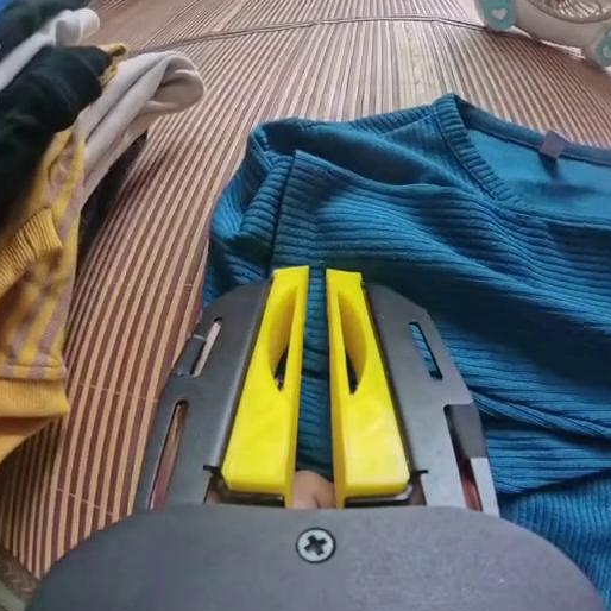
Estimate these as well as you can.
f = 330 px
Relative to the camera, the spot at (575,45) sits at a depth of 11.6 in.
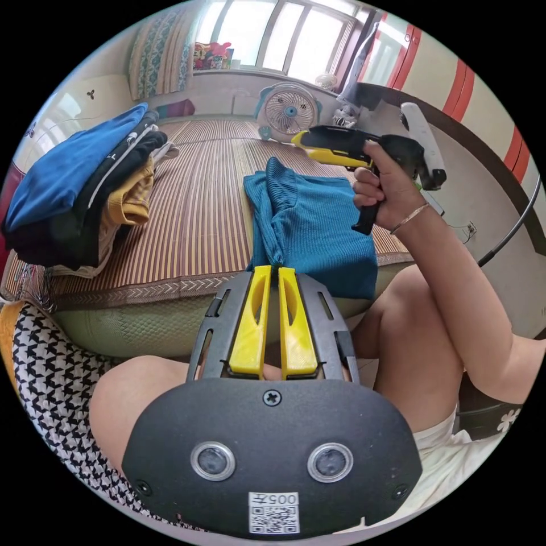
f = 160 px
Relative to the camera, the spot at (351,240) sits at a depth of 12.0 in.
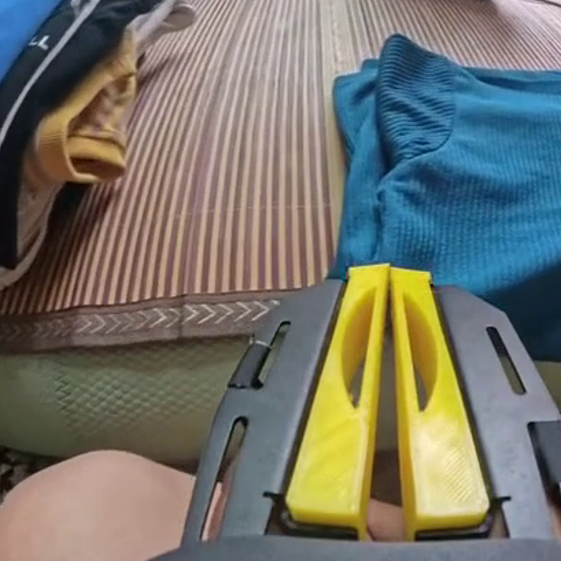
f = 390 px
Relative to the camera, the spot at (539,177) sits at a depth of 11.9 in.
